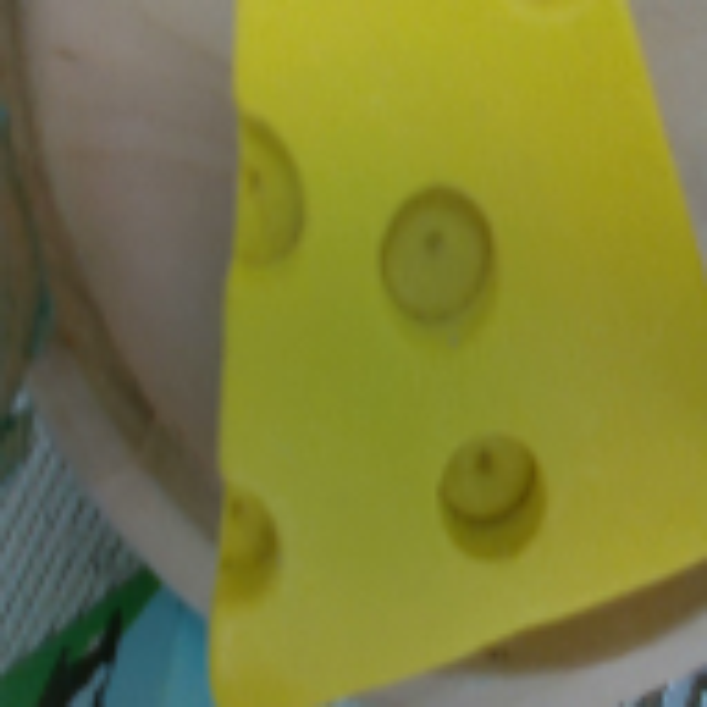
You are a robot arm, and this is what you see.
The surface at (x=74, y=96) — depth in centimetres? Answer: 8.4 cm.
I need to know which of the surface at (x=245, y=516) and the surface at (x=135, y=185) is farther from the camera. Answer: The surface at (x=135, y=185).
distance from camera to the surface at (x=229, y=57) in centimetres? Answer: 8.3 cm.
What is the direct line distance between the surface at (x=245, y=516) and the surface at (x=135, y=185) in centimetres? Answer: 4.0 cm.
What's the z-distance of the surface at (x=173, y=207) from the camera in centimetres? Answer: 8.8 cm.
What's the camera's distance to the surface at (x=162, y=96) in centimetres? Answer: 8.4 cm.
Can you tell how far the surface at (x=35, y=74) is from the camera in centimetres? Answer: 8.3 cm.
